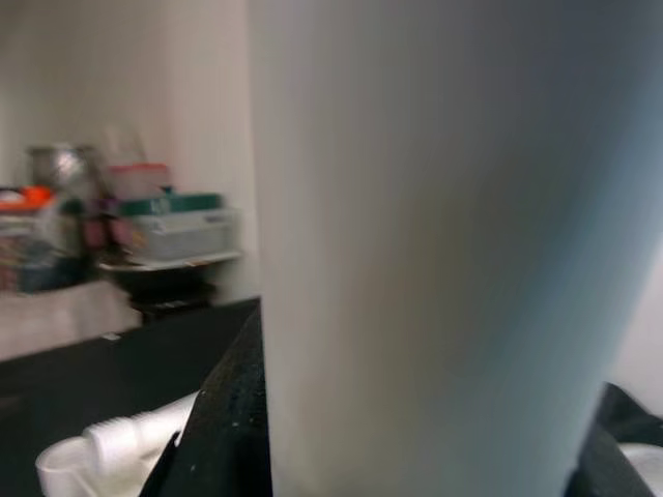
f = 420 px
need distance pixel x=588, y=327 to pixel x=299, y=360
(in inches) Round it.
roughly 2 in
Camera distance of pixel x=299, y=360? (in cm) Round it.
Approximately 10 cm.
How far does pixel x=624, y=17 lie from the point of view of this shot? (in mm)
Close to 64 mm.
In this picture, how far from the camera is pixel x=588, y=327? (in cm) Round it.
Close to 6 cm.
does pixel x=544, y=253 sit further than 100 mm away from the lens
no
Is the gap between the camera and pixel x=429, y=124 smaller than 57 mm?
no
